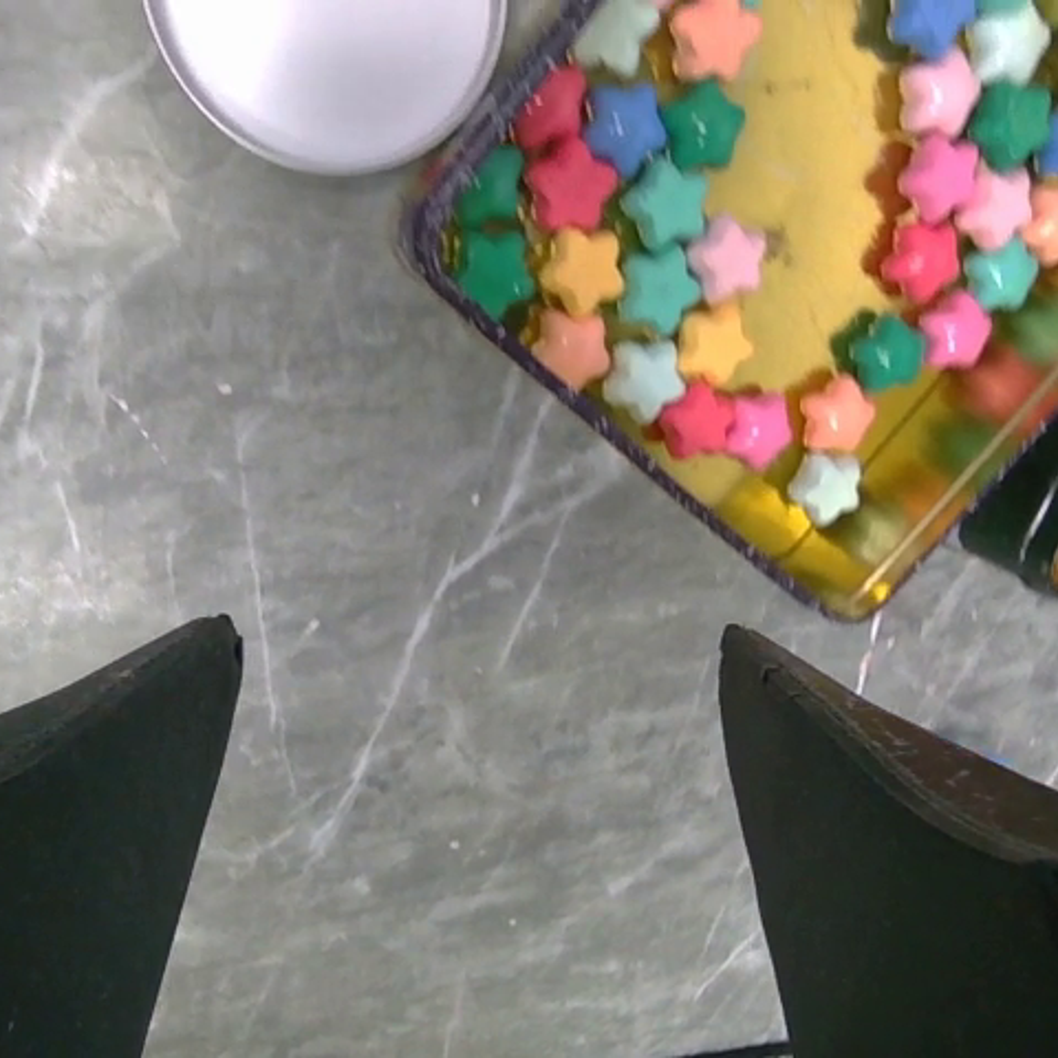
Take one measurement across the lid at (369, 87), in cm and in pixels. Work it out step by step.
Actual size ≈ 7.5 cm
Opposite edges: (184, 87), (486, 87)
Apparent size = 486 − 184 = 302 px
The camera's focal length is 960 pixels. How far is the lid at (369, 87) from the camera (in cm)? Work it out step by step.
Depth = focal length × actual size / apparent size = 960 × 7.5 / 302 = 23.8 cm
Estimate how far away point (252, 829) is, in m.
0.31
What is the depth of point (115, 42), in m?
0.22
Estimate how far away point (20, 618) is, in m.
0.26
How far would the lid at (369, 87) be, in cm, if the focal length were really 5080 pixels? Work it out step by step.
Depth = focal length × actual size / apparent size = 5080 × 7.5 / 302 = 126.2 cm
